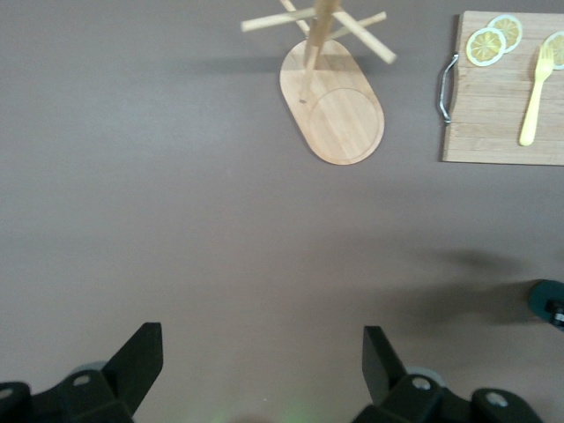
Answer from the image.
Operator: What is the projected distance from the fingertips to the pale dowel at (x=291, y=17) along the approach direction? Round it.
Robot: About 8 in.
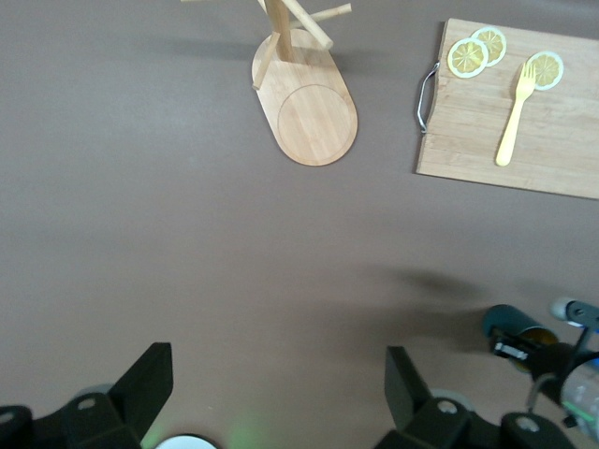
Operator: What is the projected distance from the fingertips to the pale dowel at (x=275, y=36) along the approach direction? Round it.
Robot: About 12 in.
